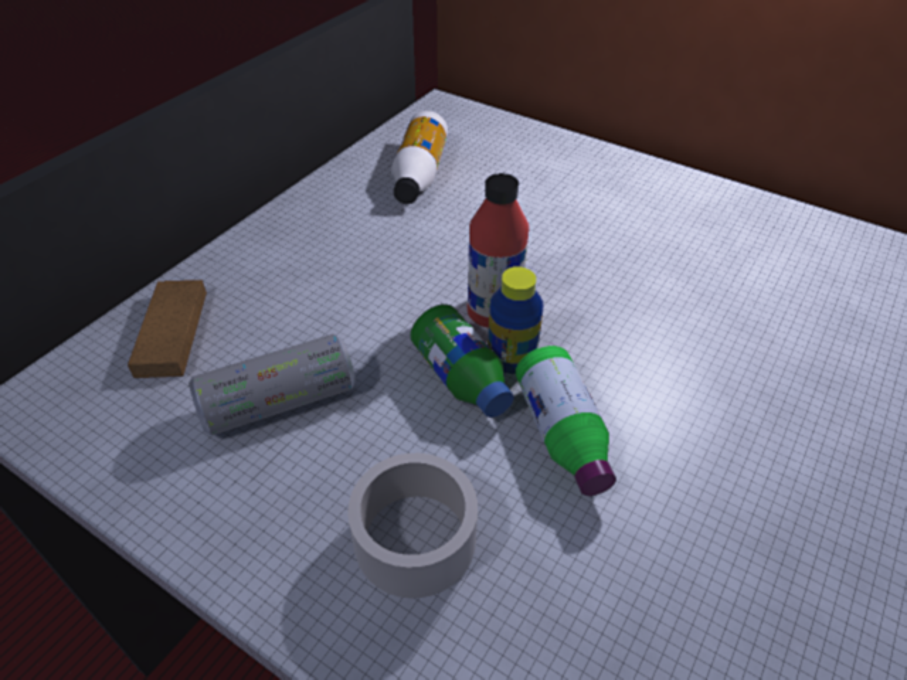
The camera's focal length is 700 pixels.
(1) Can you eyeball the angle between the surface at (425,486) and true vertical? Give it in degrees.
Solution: 0 deg
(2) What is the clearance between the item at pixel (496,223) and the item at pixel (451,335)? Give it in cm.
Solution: 2.6 centimeters
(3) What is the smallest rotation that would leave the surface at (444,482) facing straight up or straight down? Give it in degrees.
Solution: 90 deg
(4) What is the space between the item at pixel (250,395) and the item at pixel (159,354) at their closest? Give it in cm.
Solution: 4.2 centimeters
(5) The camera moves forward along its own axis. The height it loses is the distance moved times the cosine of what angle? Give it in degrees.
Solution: 45 deg
